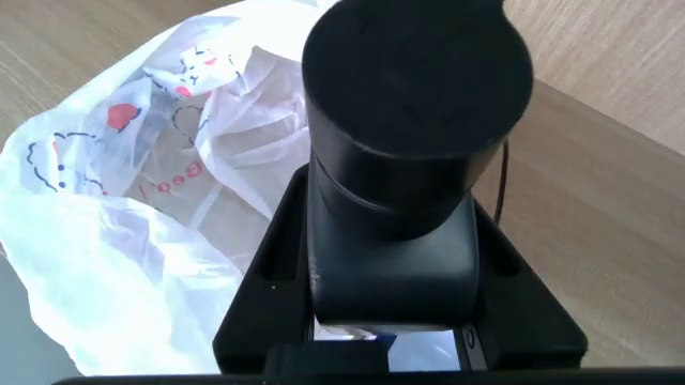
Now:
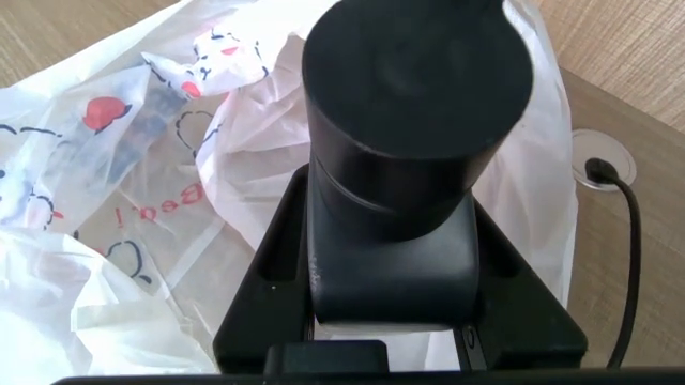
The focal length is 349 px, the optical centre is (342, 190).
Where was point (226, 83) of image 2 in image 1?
[209, 85]
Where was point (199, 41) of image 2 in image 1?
[185, 55]
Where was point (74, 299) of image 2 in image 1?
[145, 234]
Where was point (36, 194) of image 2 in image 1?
[89, 179]
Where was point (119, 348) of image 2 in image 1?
[178, 257]
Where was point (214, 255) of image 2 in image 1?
[218, 210]
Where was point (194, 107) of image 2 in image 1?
[183, 103]
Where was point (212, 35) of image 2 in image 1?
[196, 51]
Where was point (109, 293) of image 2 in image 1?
[164, 230]
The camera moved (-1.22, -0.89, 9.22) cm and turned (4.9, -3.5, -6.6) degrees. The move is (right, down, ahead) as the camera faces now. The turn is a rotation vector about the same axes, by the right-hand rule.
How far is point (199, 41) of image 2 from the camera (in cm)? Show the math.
Match in image 1: (185, 55)
Lens distortion: small
With the camera's turn undone = (185, 55) rotated by (-4.9, 3.5, 6.6) degrees = (228, 76)
Parallax in y = 76 - 41 = 35 px
Pixels from centre = 76 - 190 = -114 px
Depth = (focal length * move down - pixels from centre * move ahead) / parallax = (349 * (-0.89) - (-114) * 9.22) / 35 = (-310.61 - (-1051.08)) / 35 = 740.47 / 35 = 21.2 cm
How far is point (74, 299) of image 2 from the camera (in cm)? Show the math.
Match in image 1: (145, 234)
Lens distortion: small
With the camera's turn undone = (145, 234) rotated by (-4.9, 3.5, 6.6) degrees = (165, 241)
Parallax in x = 165 - 74 = 91 px
Pixels from centre = 165 - 342 = -177 px
Depth = (focal length * move right - pixels from centre * move ahead) / parallax = (349 * (-1.22) - (-177) * 9.22) / 91 = (-425.78 - (-1631.94)) / 91 = 1206.16 / 91 = 13.3 cm
